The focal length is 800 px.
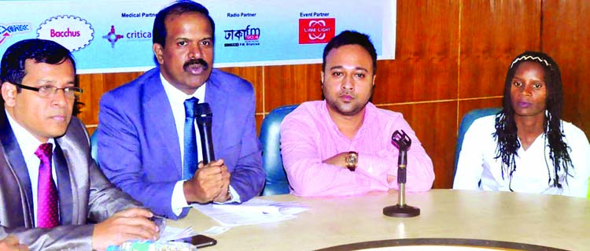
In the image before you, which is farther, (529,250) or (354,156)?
(354,156)

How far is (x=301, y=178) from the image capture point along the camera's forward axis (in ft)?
11.2

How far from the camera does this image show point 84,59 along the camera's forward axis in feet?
14.1

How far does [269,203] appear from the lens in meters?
3.25

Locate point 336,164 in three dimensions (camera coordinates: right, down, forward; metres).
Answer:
(0.18, 0.17, 3.50)

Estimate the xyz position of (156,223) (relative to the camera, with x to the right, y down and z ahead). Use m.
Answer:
(-0.51, 0.36, 2.95)

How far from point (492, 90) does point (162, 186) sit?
10.9 feet

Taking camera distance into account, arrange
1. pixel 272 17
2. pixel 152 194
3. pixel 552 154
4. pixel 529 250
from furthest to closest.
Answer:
pixel 272 17 → pixel 552 154 → pixel 152 194 → pixel 529 250

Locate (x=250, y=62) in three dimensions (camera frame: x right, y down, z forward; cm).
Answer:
(-27, -38, 486)

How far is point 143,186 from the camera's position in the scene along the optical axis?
3289 mm

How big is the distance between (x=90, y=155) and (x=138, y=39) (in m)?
1.43

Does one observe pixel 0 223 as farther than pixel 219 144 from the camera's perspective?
No

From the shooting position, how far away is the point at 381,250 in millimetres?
2713

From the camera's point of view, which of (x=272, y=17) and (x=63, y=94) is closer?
(x=63, y=94)

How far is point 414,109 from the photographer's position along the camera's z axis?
18.3 ft

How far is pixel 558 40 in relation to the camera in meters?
5.77

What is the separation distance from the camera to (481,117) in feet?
13.2

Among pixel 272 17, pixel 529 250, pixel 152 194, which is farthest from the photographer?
pixel 272 17

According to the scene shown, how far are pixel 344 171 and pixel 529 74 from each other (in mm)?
1192

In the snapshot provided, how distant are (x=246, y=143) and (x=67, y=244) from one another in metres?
1.16

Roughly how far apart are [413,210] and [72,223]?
1305mm

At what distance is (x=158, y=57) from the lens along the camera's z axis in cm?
362

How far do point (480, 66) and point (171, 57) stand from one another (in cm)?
293
